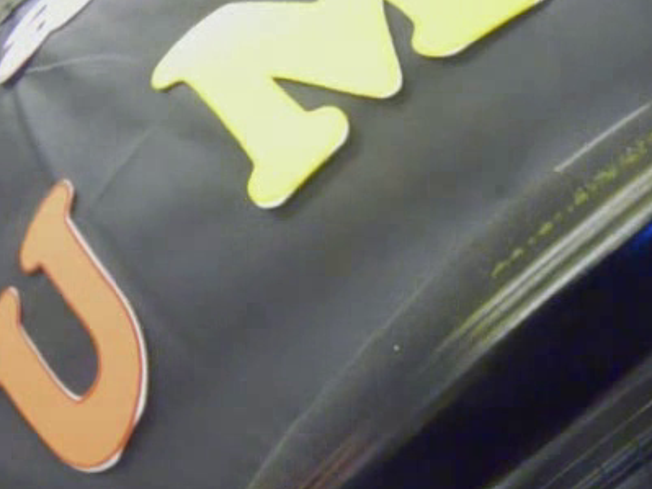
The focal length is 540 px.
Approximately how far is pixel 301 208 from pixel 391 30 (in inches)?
8.25

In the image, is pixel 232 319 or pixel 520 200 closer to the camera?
pixel 520 200

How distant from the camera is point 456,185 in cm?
45.5

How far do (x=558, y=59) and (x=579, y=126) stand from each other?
8.0cm

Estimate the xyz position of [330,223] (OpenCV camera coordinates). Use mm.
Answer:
(4, -21, 491)

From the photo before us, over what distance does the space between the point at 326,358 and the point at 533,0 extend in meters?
0.43

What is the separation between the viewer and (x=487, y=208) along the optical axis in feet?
1.46

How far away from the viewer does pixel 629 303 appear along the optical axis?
54 millimetres

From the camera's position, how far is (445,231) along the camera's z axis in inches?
17.90

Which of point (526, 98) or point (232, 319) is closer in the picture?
point (526, 98)

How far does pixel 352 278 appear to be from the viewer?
18.99 inches

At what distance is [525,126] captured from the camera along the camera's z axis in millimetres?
439

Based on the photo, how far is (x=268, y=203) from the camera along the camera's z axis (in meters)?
0.51

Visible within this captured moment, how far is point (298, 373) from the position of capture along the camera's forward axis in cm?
50.2

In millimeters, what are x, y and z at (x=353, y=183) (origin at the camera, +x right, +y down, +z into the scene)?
(22, -61, 485)

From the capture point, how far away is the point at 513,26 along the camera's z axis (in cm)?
44.7

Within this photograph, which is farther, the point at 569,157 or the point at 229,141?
the point at 229,141

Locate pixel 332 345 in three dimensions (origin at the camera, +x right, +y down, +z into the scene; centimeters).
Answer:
(0.6, 10.4, 48.8)

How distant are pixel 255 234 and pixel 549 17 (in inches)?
13.85

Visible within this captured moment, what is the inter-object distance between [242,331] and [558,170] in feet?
1.12

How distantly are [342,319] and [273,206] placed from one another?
0.14 meters
